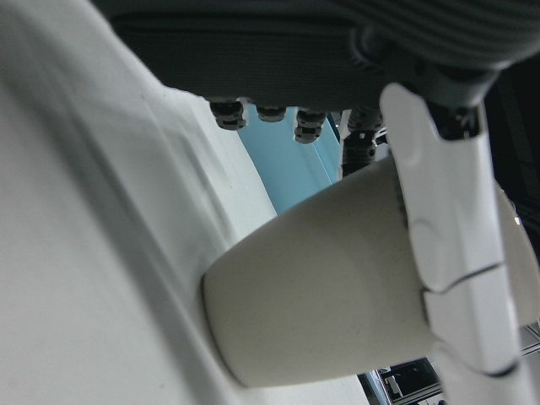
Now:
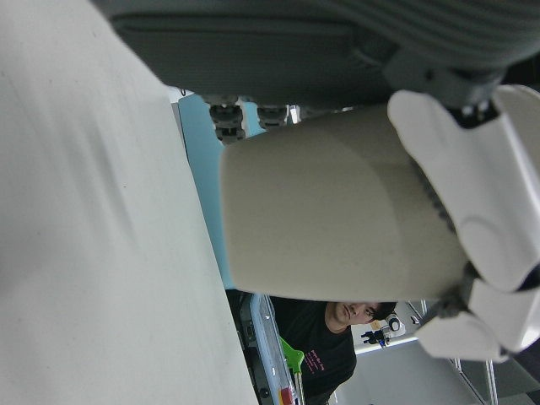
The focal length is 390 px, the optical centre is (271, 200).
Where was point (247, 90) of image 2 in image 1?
on the gripper
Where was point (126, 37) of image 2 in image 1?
on the gripper
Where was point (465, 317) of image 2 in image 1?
moved
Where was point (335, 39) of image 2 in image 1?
on the gripper
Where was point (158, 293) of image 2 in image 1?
hidden
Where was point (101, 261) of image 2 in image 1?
hidden
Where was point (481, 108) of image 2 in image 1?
on the gripper
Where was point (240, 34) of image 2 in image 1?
on the gripper
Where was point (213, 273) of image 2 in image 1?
hidden
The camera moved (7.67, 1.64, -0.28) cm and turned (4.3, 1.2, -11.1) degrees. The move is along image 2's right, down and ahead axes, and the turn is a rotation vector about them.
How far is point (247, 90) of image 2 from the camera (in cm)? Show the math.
Same point in image 1: it moves with the camera, so can't triangulate
Estimated depth: about 9.3 cm
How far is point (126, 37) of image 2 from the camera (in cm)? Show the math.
Same point in image 1: it moves with the camera, so can't triangulate
Estimated depth: about 7.8 cm
